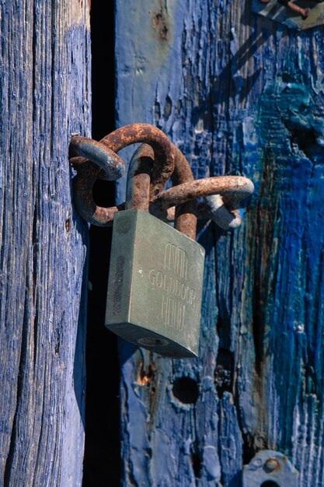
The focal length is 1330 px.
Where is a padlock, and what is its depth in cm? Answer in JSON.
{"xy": [153, 277], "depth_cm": 44.5}
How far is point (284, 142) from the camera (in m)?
0.498
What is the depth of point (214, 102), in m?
0.502
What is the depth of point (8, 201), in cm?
43.2
